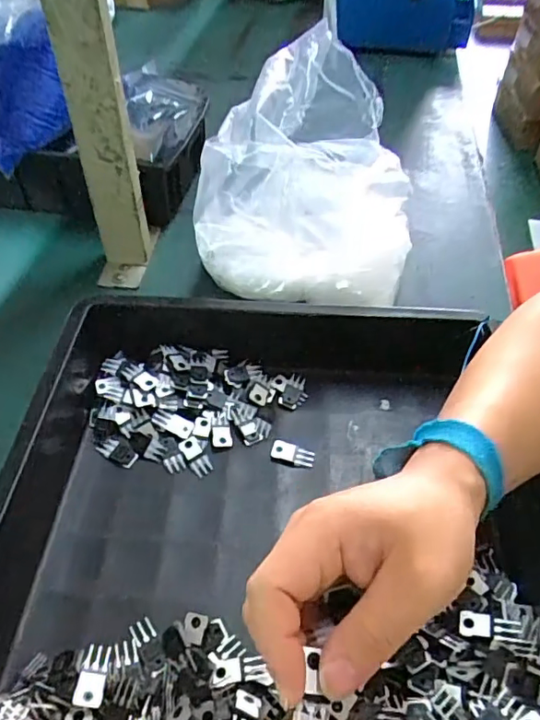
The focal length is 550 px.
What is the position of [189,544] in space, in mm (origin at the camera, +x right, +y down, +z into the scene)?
(-60, 138, 411)

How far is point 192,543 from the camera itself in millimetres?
411

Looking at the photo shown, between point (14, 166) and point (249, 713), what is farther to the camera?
point (14, 166)

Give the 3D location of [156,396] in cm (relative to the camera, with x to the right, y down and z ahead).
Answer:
(-9.7, 3.1, 46.6)

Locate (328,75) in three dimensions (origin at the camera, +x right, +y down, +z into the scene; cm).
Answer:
(5.6, -27.3, 52.7)

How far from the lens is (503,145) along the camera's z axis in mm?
2503

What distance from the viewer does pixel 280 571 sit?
0.745 ft

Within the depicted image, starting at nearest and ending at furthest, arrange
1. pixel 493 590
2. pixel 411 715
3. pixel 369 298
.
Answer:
1. pixel 411 715
2. pixel 493 590
3. pixel 369 298

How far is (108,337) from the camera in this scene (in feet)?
1.62

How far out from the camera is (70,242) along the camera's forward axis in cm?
64.7

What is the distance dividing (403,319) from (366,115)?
8.58 inches

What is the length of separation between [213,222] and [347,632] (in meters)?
0.36

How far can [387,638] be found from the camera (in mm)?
226

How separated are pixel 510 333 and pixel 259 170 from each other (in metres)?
0.22

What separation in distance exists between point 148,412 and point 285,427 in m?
0.12

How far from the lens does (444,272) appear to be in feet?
2.11

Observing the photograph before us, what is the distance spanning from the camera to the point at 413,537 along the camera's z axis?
238 millimetres

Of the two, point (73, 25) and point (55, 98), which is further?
point (55, 98)

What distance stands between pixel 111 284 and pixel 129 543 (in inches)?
12.07

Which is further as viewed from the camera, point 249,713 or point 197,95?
point 197,95

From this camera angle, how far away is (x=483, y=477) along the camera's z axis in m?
0.28

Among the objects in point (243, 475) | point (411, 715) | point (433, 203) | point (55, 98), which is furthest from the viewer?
point (433, 203)

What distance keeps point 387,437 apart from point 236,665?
216mm
